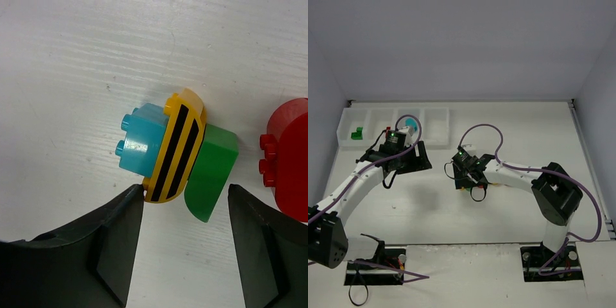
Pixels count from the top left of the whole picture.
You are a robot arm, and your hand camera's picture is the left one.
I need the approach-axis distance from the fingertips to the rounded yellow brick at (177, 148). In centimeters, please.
Still 0.5 centimeters.
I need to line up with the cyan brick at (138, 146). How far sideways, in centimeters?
Probably 2.4 centimeters left.
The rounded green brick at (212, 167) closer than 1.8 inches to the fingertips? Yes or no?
Yes
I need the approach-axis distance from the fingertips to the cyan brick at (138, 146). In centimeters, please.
0.8 centimeters along the approach axis.
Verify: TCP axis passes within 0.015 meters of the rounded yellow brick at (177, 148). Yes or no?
No
